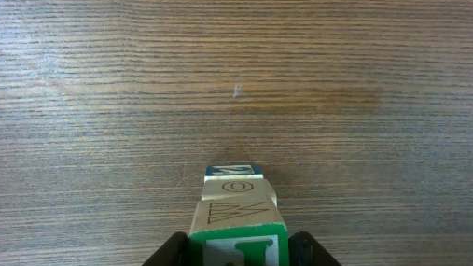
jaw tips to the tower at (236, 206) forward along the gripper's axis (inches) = 0.7
